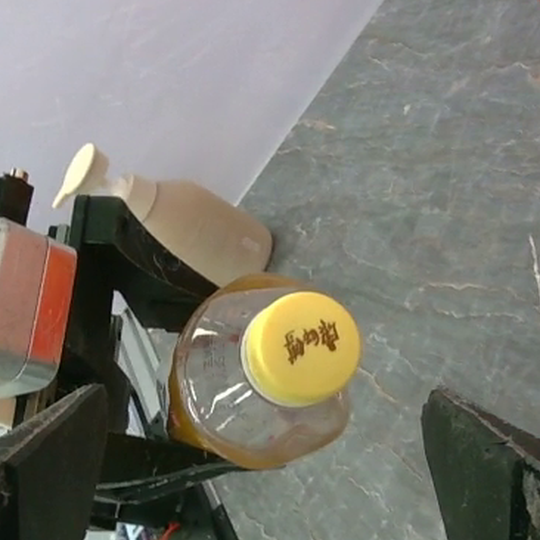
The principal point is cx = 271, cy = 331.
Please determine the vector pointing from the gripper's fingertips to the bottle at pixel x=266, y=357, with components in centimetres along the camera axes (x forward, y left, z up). (0.0, -0.1, 1.1)
